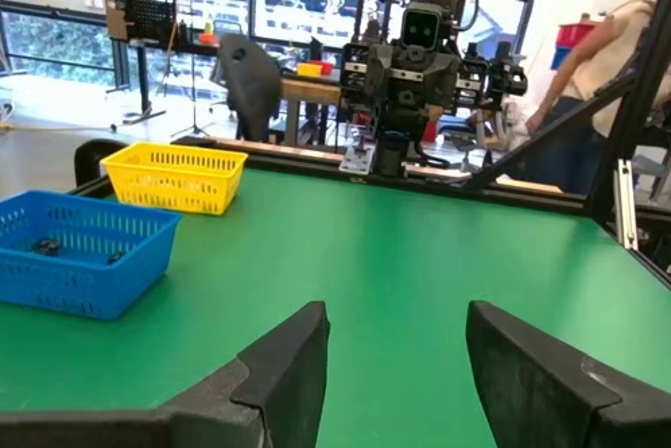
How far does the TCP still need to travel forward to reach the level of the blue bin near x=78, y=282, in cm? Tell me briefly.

20.0 centimeters or so.

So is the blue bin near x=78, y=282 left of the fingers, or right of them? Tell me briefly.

The answer is left.

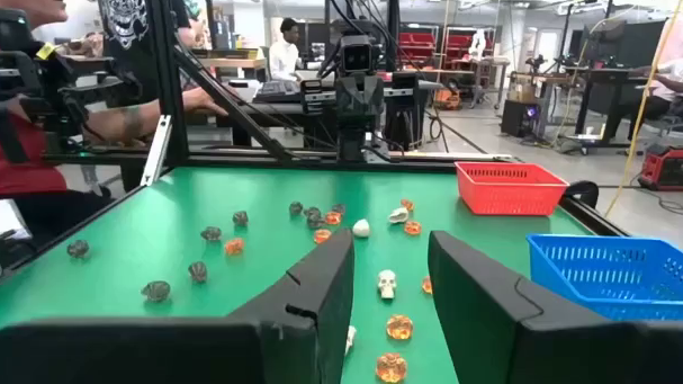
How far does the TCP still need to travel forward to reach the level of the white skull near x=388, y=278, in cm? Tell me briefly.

25.3 centimeters or so.

